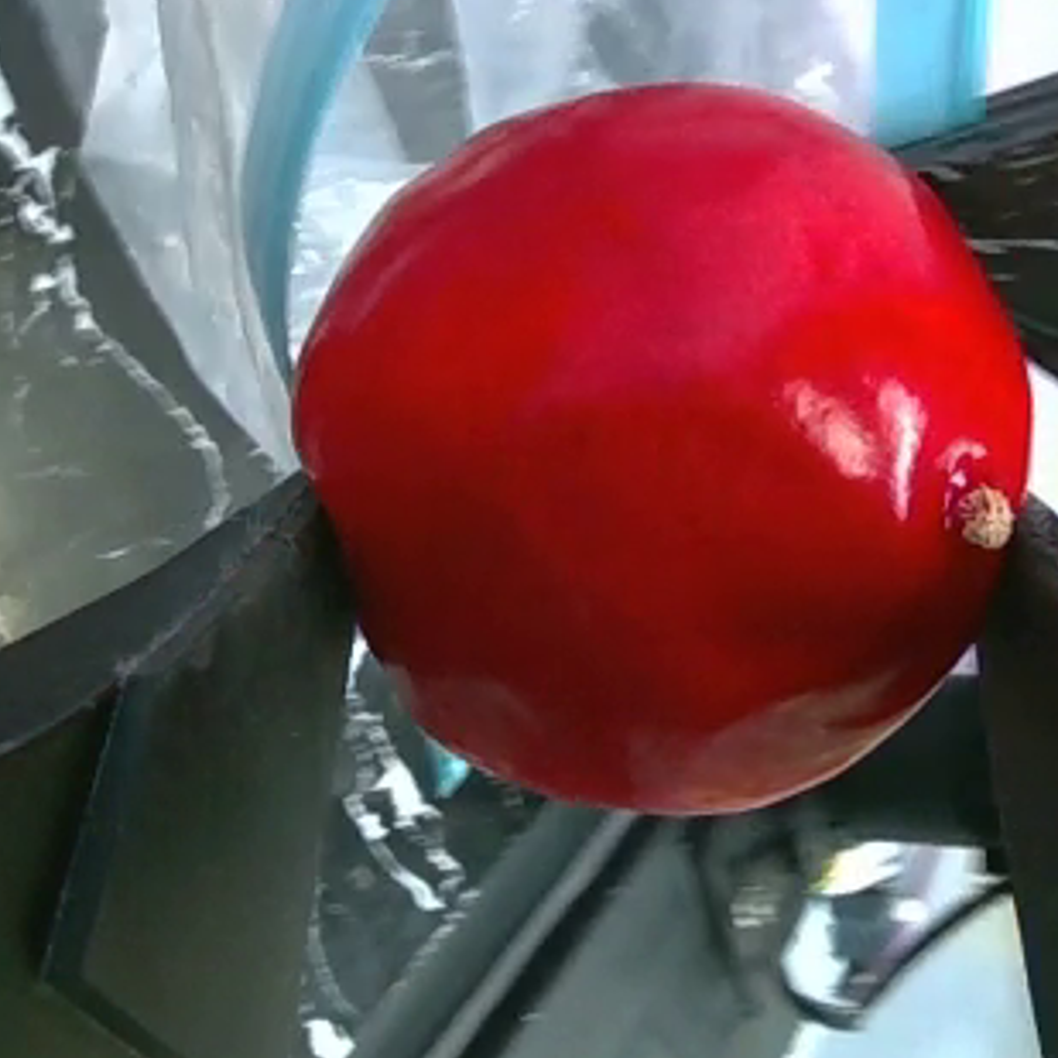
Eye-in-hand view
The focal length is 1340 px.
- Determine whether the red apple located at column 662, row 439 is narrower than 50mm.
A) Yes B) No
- B
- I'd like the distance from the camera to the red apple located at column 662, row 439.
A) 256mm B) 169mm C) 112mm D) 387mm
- C
